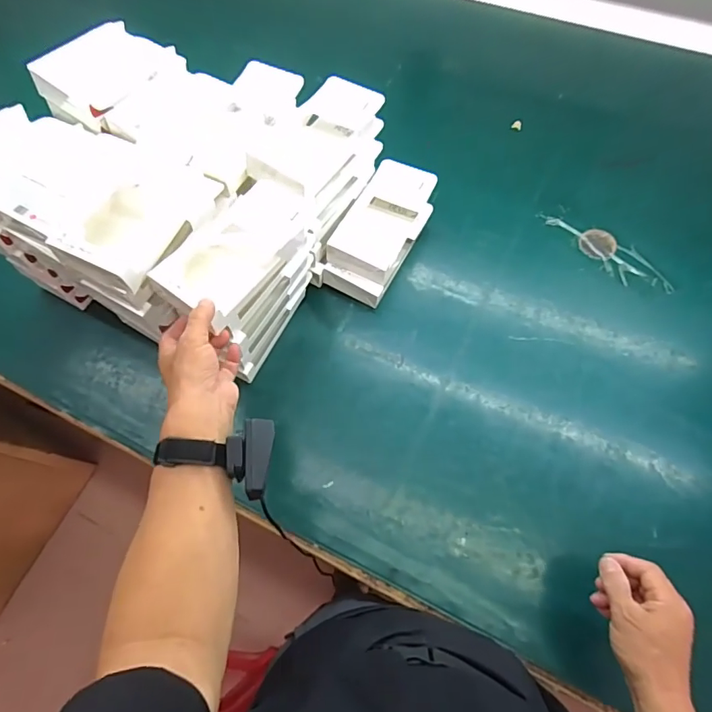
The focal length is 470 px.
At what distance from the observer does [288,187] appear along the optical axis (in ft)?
1.960

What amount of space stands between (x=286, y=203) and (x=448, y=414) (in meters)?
0.355

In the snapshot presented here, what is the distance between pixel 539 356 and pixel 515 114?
20.09 inches

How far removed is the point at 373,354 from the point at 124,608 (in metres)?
0.454

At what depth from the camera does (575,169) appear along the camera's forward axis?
0.853m

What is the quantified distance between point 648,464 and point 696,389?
0.508 ft

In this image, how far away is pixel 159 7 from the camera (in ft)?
3.401

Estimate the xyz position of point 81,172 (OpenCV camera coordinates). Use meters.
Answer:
(-0.336, -0.225, 0.579)

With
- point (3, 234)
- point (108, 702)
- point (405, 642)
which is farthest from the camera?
point (3, 234)

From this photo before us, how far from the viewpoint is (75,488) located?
4.502 feet

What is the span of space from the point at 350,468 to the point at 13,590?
3.962 feet

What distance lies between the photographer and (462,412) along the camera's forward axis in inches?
26.18

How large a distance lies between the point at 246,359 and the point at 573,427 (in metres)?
0.456

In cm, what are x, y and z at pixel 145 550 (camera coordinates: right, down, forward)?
(-17.0, 15.7, 38.1)

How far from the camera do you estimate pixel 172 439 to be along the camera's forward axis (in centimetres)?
42.5

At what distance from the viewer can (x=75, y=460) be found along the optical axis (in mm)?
1347

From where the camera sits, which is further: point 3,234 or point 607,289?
point 607,289

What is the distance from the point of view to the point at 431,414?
0.669 meters

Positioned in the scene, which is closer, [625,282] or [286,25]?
[625,282]

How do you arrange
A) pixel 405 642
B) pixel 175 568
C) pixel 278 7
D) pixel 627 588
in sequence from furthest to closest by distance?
pixel 278 7
pixel 627 588
pixel 405 642
pixel 175 568

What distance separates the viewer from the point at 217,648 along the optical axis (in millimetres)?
382

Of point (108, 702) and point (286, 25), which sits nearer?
point (108, 702)

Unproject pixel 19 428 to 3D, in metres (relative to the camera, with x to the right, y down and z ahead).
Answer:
(-0.836, 0.180, 1.175)
